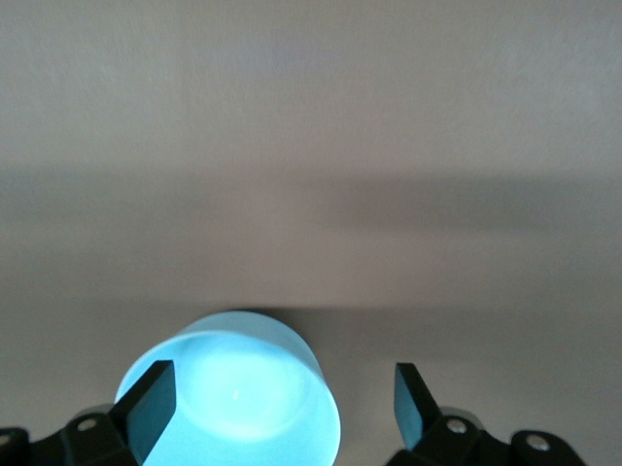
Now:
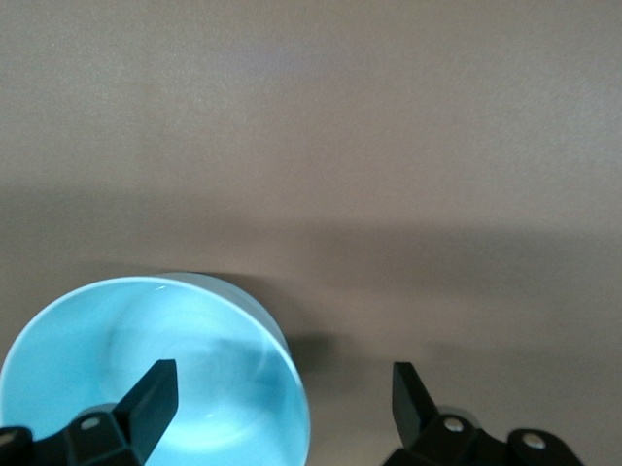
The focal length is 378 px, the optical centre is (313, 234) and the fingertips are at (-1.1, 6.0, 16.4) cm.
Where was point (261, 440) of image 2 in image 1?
[302, 431]
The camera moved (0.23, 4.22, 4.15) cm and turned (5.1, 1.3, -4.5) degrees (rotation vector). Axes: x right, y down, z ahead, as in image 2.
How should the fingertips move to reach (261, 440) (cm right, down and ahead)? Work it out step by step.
In image 1: (302, 431)
Lens distortion: small
Without the rotation = (302, 431) rotated by (-5.1, -1.3, 4.5) degrees = (275, 474)
Disparity in y = 474 − 440 = 34 px
Pixels from centre = 474 − 234 = 240 px
Depth = (focal length × move down − pixels from centre × move ahead) ÷ disparity = (378 × 4.22 − 240 × 4.15) ÷ 34 = (1595.16 − 996) ÷ 34 = 599.16 ÷ 34 = 17.6 cm
Right of the camera = (x − centre x) × depth ÷ focal length = (261 − 313) × 17.6 ÷ 378 = -2.4 cm
Down from the camera = (y − centre y) × depth ÷ focal length = (440 − 234) × 17.6 ÷ 378 = 9.6 cm
From the fingertips = (right, down, depth) − fingertips = (-2.4, 9.6, 17.6) − (-1.1, 6.0, 16.4) = (-1.3, 3.6, 1.2) cm
Is that point where the fingertips would close? no
